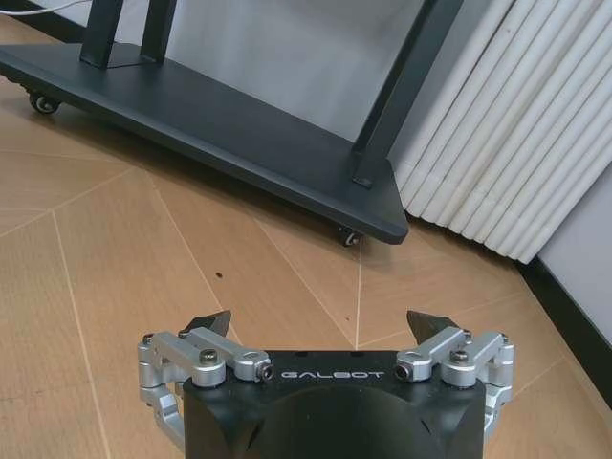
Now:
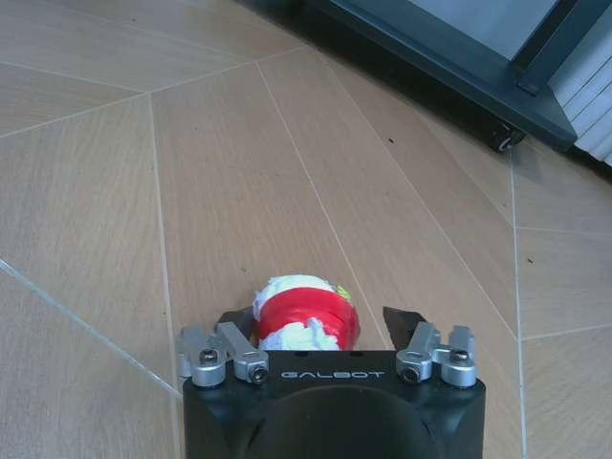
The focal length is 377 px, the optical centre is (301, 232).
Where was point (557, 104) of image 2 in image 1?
[393, 191]
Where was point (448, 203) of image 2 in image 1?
[280, 343]
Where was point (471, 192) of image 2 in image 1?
[311, 315]
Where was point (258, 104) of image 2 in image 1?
[39, 278]
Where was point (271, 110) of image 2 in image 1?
[57, 281]
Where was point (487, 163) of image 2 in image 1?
[333, 267]
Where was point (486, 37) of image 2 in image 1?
[330, 123]
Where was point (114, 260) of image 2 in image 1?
out of view
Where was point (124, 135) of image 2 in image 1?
out of view
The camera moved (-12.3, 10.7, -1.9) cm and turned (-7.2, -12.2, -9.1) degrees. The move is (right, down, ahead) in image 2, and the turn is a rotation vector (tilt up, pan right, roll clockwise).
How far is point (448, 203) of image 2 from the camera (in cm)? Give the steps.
Same point in image 1: (280, 343)
Lens distortion: small
With the camera's turn undone = (280, 343) rotated by (7.2, 12.2, 9.1) degrees = (347, 295)
Disparity in x = 347 - 448 = -101 px
Pixels from centre = 347 - 301 = 46 px
Depth = (focal length * move right - pixels from centre * move ahead) / disparity = (377 * (-12.3) - 46 * (-1.9)) / (-101) = (-4637.1 - (-87.4)) / (-101) = -4549.7 / (-101) = 45.0 cm
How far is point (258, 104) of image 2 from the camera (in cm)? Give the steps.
Same point in image 1: (39, 278)
Lens distortion: small
With the camera's turn undone = (39, 278) rotated by (7.2, 12.2, 9.1) degrees = (144, 197)
Disparity in x = 144 - 258 = -114 px
Pixels from centre = 144 - 301 = -157 px
Depth = (focal length * move right - pixels from centre * move ahead) / disparity = (377 * (-12.3) - (-157) * (-1.9)) / (-114) = (-4637.1 - 298.3) / (-114) = -4935.4 / (-114) = 43.3 cm
